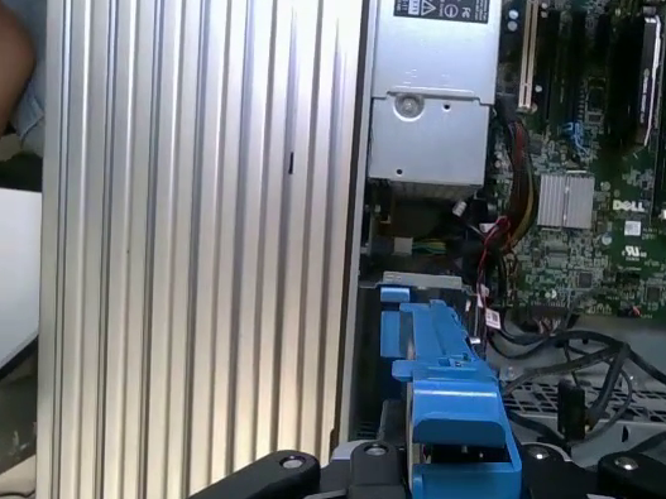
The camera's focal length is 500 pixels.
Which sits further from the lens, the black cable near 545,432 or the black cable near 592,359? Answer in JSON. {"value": "black cable near 592,359"}
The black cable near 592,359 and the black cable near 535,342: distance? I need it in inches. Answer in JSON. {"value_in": 1.9}
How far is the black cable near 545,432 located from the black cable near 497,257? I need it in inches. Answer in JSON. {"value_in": 5.0}
